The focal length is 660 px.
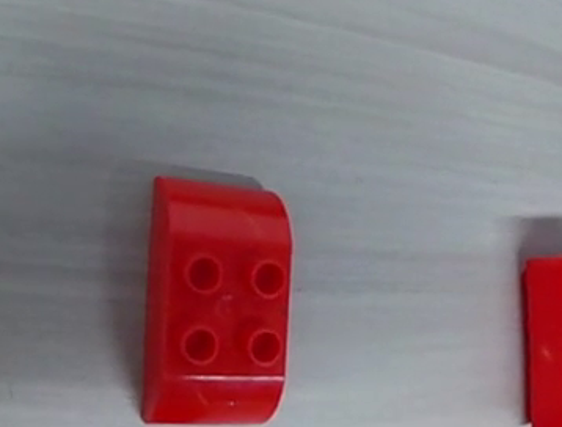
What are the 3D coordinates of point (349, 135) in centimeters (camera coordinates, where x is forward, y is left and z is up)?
(19.5, -2.0, 2.3)

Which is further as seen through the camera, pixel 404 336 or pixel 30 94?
pixel 404 336

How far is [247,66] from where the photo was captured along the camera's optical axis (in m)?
0.182

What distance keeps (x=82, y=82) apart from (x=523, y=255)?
157 mm

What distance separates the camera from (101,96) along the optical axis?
16.3 centimetres

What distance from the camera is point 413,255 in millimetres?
202

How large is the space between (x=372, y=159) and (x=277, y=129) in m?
0.032

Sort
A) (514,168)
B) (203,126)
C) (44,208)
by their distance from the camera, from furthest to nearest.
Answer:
(514,168) → (203,126) → (44,208)

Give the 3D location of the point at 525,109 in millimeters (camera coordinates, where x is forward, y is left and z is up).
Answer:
(230, -90, 38)

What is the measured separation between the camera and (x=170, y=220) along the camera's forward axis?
0.494 ft

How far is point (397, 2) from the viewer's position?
0.208 meters

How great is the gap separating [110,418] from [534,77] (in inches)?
7.45

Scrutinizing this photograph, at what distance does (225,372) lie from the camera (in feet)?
0.497

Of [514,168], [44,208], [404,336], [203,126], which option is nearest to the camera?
[44,208]

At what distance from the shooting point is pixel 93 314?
0.158 meters

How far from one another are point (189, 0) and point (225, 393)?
104 mm

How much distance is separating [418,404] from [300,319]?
5.1 centimetres

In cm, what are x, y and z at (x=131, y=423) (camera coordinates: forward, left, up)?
(15.9, 3.8, -5.3)

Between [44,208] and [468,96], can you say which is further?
[468,96]

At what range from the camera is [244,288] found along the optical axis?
0.156 meters

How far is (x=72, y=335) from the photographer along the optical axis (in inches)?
6.10

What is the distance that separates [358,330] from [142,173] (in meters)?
0.077

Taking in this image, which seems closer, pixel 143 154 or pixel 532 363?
pixel 143 154
